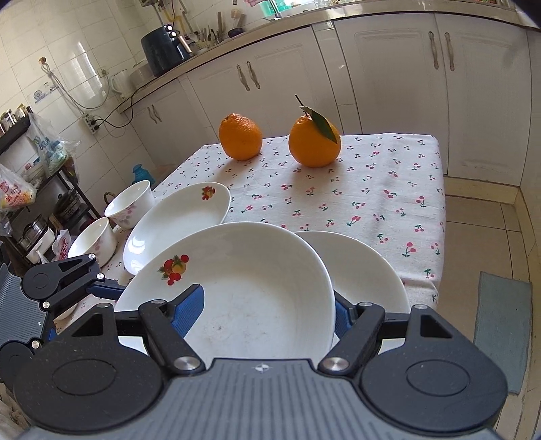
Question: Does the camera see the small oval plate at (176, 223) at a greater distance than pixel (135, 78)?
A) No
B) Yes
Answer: A)

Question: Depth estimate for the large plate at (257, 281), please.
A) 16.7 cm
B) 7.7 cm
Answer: A)

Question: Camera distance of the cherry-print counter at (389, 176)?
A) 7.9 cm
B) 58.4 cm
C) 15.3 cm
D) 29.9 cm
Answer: D)

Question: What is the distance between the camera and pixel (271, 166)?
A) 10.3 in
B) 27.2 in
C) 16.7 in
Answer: C)

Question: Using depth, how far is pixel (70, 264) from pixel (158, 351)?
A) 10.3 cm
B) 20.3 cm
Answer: B)

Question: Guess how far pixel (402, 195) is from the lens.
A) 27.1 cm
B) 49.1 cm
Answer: A)

